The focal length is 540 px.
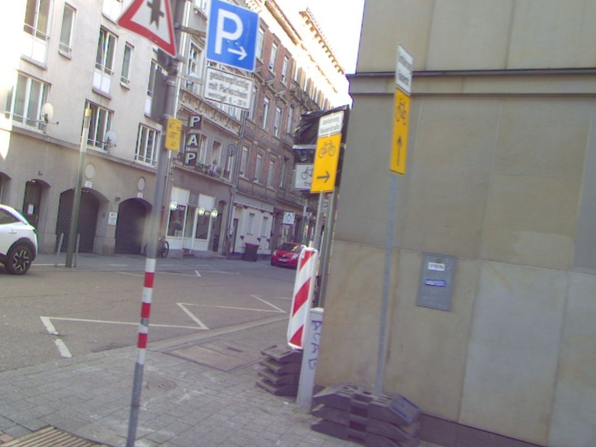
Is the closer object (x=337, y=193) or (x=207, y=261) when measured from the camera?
(x=337, y=193)

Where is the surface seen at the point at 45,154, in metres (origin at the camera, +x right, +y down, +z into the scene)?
(-8.07, -2.14, 16.37)

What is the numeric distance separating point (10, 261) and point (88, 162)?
7.73m

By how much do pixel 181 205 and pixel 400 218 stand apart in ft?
70.5

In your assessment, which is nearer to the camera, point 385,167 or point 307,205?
point 385,167

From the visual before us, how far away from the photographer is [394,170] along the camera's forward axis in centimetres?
469

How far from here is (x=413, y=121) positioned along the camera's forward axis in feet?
15.8

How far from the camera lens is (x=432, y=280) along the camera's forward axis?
474cm

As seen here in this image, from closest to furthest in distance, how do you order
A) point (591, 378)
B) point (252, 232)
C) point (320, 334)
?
point (591, 378) → point (320, 334) → point (252, 232)

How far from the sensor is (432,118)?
4.81m

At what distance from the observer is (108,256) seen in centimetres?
1948

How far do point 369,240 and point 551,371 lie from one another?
5.44 feet

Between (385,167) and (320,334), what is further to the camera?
(320,334)

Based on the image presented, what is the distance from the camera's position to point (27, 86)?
50.7 feet

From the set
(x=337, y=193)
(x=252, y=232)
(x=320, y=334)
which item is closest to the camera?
(x=320, y=334)

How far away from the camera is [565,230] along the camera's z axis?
4.43 metres

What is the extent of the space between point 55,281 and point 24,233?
1.46 m

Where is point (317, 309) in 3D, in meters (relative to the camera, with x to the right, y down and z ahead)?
(0.18, 0.82, 5.44)

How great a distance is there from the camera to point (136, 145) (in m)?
21.2

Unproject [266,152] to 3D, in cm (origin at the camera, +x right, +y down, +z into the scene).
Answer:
(-212, -440, 3509)

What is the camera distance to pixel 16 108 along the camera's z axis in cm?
1549

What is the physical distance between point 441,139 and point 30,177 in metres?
14.6

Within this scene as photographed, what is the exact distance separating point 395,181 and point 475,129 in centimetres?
82
